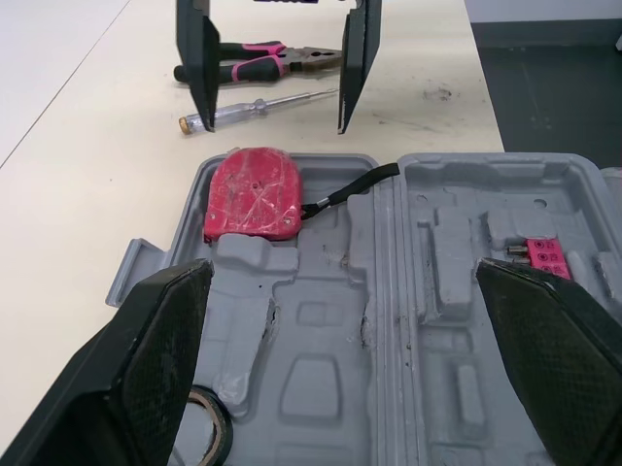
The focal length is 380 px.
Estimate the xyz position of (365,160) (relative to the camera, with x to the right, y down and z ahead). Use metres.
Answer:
(0.033, -0.048, 0.244)

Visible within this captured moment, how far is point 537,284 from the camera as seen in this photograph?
75 millimetres

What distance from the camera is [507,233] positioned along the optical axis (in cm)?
20.9

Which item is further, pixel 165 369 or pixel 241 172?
pixel 241 172

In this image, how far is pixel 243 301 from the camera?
207 millimetres

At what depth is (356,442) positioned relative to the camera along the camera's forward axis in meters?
0.169

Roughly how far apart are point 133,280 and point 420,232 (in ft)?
0.517

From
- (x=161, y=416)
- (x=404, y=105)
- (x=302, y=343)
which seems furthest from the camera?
(x=404, y=105)

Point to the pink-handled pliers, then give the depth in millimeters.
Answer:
(263,63), 330 millimeters

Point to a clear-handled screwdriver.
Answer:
(257, 106)

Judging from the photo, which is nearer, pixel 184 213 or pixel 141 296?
pixel 141 296

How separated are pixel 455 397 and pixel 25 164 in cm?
36.2

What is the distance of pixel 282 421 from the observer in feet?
0.583

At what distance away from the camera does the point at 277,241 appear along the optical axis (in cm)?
23.2

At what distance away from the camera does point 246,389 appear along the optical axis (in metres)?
0.177

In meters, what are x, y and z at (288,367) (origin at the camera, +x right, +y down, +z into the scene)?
(-0.013, 0.066, 0.191)

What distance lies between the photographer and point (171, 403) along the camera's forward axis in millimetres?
71

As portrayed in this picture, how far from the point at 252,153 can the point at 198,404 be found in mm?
146

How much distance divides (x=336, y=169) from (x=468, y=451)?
17.0 cm
